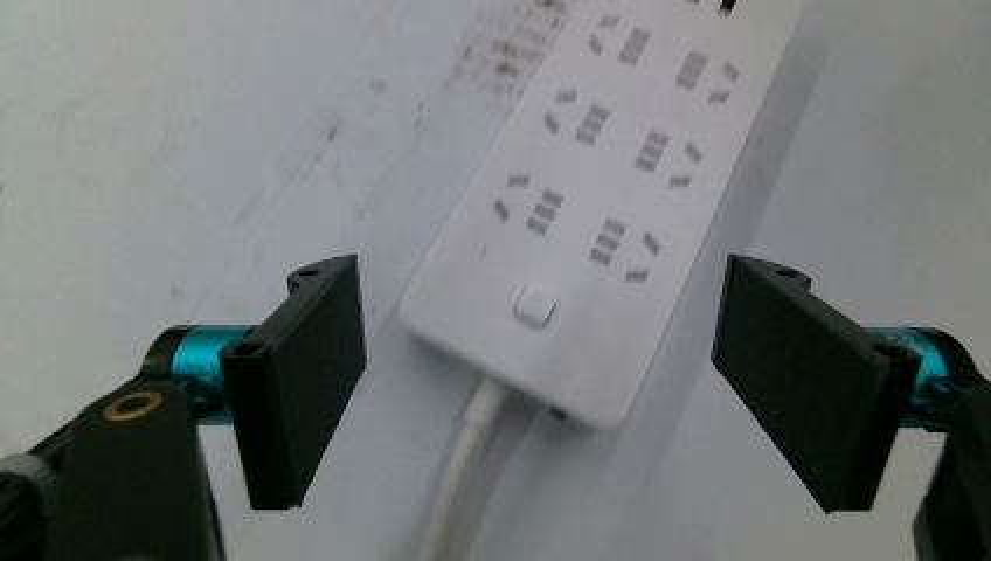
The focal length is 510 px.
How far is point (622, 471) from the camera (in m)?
0.19
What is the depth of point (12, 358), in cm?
20.0
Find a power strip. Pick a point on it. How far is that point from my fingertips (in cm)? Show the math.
Where the fingertips would meet: pixel (538, 314), depth ≈ 11.4 cm
Power strip: pixel (545, 286), depth ≈ 17.7 cm
Forward = object depth - fingertip depth = 17.7 - 11.4 = 6.3 cm
Right of the fingertips ≈ 0.8 cm
Down from the fingertips ≈ -0.5 cm
Straight-line distance = √(forward² + right² + down²) = √(6.3² + 0.8² + (-0.5)²) = 6.4 cm
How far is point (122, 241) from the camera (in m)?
0.21
